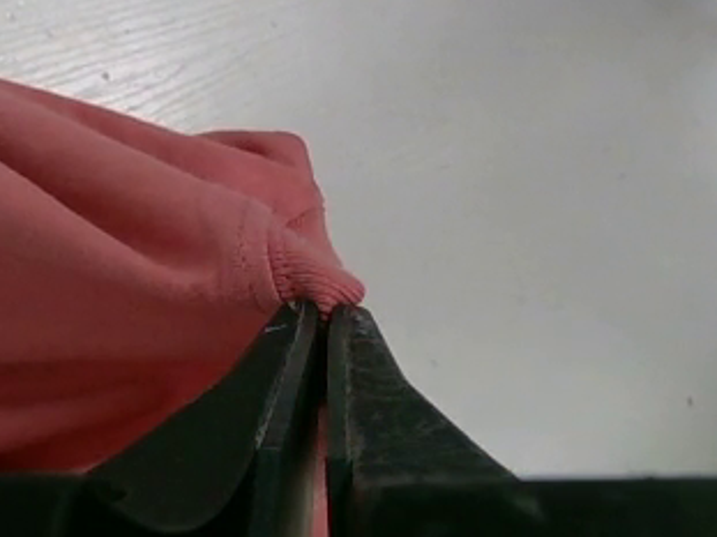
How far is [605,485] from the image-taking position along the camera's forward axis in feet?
0.113

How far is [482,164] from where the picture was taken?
39.6 centimetres

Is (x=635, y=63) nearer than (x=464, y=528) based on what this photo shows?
No

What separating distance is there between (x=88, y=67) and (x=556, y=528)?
0.322m

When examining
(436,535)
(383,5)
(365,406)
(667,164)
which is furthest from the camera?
(667,164)

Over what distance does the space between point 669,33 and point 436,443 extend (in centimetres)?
44.2

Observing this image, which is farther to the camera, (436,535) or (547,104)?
(547,104)

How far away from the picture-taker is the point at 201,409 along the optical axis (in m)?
0.099

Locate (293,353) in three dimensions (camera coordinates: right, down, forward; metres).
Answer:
(-0.008, 0.011, 0.119)

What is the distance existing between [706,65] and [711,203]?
8.1cm

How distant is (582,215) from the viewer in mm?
415

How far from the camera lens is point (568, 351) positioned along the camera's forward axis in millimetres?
392

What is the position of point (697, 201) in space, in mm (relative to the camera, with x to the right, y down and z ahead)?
(171, -34, 452)

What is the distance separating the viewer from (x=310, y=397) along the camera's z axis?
0.388 ft

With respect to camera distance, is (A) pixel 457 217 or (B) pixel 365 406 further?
(A) pixel 457 217

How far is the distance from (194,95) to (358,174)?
73 millimetres

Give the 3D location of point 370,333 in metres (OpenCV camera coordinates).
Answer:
(0.002, 0.009, 0.130)

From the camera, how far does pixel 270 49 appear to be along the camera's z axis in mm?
362

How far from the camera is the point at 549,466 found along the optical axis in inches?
14.67

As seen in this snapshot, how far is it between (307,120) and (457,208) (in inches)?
2.94

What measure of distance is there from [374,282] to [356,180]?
4.2 cm

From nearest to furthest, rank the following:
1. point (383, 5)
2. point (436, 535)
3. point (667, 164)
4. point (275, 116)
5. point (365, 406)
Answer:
1. point (436, 535)
2. point (365, 406)
3. point (275, 116)
4. point (383, 5)
5. point (667, 164)

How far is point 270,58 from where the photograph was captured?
0.361 meters
